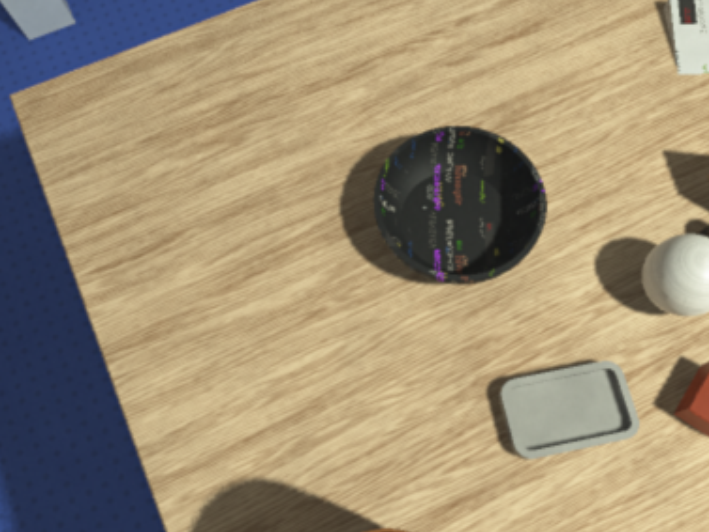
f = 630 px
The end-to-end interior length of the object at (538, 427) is 9 centimetres.
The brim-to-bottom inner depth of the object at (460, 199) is 4 centimetres.
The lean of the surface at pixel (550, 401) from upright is 90°.
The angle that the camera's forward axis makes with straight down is 22°.
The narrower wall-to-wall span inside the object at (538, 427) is 5 centimetres.
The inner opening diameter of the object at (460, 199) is 13 centimetres.
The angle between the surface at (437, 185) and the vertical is 89°.
